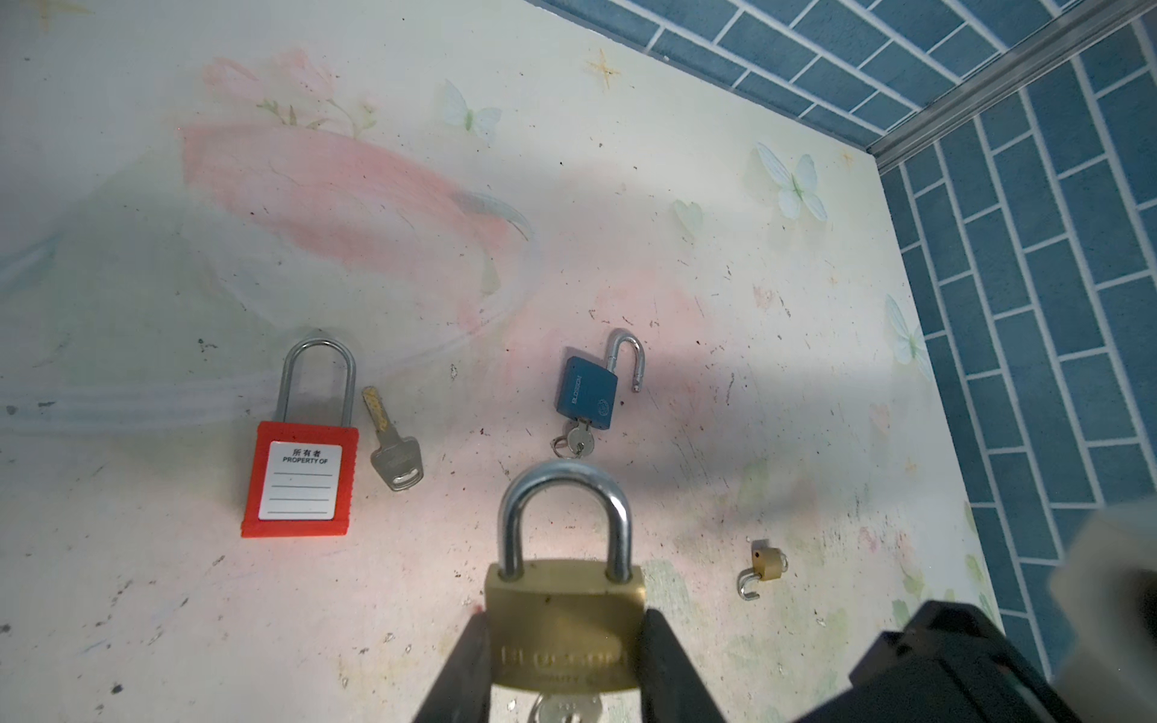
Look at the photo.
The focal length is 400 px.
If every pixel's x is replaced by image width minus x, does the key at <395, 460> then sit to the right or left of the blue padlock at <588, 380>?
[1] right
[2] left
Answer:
[1]
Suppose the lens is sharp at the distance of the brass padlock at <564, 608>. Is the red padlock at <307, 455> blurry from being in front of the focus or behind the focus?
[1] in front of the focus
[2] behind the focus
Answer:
[2]
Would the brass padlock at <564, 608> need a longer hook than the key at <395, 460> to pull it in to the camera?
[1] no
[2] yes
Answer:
[1]
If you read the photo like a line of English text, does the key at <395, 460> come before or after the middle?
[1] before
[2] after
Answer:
[1]
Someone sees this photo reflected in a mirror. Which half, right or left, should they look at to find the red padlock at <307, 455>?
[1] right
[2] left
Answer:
[1]
